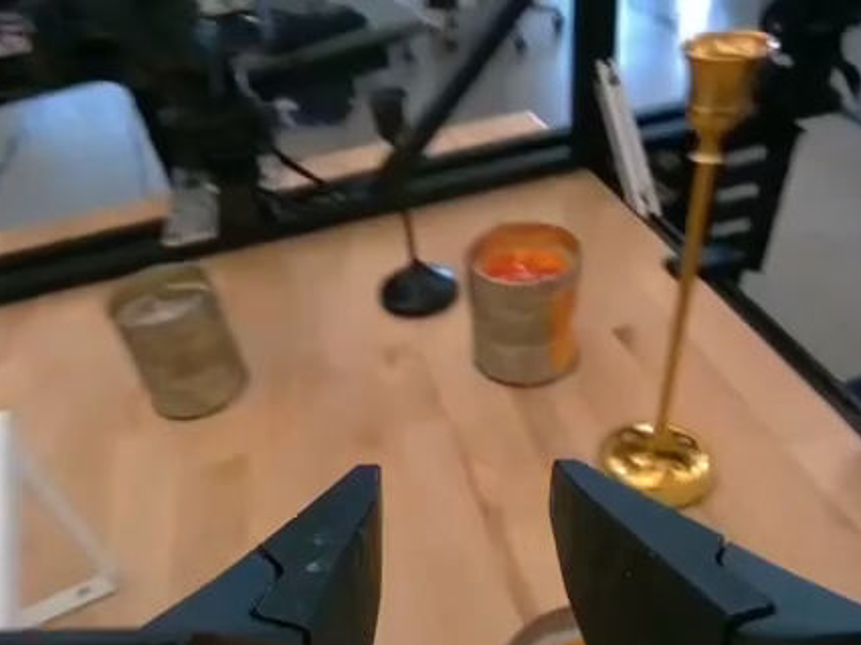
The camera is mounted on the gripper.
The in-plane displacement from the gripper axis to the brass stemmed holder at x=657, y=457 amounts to 14.3 cm right and 12.7 cm down.
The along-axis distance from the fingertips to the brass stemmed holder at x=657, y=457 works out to 25.1 cm.
